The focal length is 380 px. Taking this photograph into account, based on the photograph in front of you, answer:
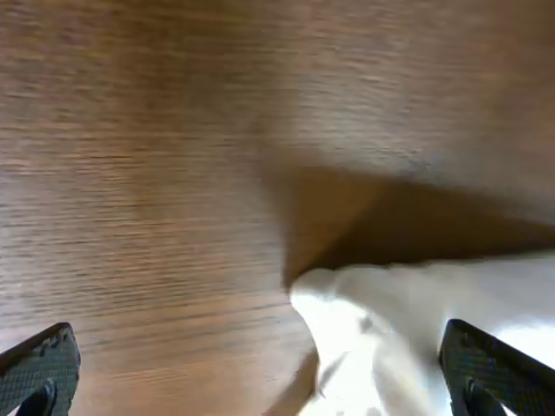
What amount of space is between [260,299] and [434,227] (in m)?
0.074

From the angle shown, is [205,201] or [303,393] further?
[303,393]

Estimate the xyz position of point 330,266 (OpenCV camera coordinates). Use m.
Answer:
(0.020, 0.023, 0.147)

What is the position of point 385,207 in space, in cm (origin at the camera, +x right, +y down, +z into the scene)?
(3.9, 0.0, 13.8)

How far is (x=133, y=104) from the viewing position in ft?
0.313

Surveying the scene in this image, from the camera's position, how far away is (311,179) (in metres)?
0.123

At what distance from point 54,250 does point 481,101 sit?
0.143m

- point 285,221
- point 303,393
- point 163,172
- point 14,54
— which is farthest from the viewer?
point 303,393

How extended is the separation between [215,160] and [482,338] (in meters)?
0.081

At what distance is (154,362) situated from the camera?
0.497ft

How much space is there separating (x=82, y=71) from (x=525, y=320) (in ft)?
0.528

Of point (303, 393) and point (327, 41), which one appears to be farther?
point (303, 393)

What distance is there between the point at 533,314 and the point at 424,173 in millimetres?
65

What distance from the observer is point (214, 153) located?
10.9 centimetres

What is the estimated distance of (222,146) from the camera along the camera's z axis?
0.108 meters

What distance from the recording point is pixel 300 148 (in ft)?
0.379

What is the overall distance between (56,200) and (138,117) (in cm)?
3.5

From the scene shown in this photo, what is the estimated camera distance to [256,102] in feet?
0.341

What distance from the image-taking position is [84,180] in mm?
103

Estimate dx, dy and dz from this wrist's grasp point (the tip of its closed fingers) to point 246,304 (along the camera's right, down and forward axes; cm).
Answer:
(-0.7, 0.4, 5.2)

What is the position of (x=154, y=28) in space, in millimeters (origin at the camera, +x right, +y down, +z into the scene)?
(-29, -43, 87)

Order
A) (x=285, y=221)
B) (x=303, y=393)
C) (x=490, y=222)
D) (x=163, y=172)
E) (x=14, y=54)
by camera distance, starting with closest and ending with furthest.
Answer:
(x=14, y=54)
(x=163, y=172)
(x=285, y=221)
(x=490, y=222)
(x=303, y=393)

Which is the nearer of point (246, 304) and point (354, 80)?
point (354, 80)

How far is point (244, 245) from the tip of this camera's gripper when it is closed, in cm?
4.2

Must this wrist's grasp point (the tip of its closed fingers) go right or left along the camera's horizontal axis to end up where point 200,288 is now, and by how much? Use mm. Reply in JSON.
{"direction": "left", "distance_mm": 24}

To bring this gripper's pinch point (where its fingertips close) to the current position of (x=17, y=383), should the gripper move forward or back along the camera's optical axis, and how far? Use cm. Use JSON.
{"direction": "back", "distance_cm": 2.5}

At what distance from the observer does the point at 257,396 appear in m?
0.185
